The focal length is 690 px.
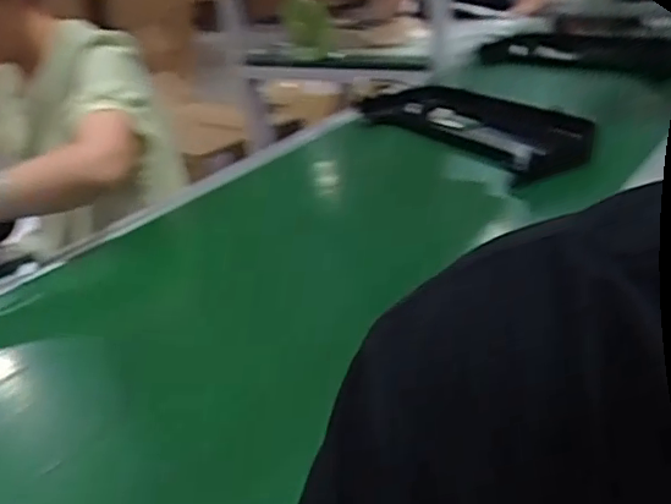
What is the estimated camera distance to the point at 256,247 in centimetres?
112.8

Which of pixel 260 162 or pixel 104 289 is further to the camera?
pixel 260 162

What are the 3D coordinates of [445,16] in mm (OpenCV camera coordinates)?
(333, -713, 2088)

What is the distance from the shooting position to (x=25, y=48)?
1.088 m

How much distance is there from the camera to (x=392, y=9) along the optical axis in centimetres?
226.2

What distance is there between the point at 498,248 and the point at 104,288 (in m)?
0.827

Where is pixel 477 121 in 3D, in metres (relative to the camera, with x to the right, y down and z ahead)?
(0.261, -0.239, 1.266)

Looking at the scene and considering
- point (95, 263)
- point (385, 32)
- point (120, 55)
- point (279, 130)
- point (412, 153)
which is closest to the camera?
point (95, 263)

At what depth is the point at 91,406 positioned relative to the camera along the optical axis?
70.0cm

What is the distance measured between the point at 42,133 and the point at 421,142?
69.4 cm

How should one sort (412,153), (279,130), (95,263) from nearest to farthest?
(95,263), (412,153), (279,130)

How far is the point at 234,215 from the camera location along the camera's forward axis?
1.134 meters

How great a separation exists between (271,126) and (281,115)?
54mm

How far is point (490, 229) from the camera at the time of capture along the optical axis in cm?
95.1

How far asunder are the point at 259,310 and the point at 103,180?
0.316 metres

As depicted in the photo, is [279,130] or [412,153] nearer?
[412,153]

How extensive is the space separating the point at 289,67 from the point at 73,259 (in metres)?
1.369

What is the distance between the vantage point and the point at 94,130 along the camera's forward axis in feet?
3.189

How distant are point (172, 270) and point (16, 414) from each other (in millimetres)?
405

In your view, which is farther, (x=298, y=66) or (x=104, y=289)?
(x=298, y=66)

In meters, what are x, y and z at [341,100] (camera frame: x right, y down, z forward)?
(0.023, -0.563, 2.568)

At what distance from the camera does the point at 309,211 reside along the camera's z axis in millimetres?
1165

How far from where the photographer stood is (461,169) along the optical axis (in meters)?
1.076
